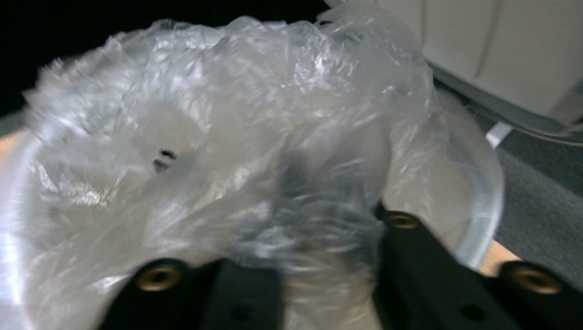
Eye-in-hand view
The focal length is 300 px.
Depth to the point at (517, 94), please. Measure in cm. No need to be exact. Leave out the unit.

13

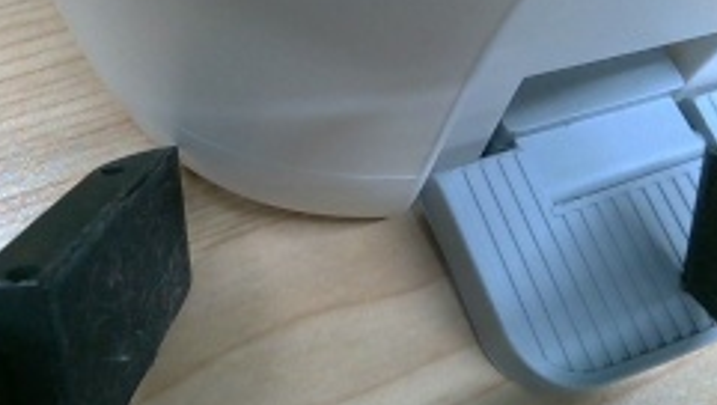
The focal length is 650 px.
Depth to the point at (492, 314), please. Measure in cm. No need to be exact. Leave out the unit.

10

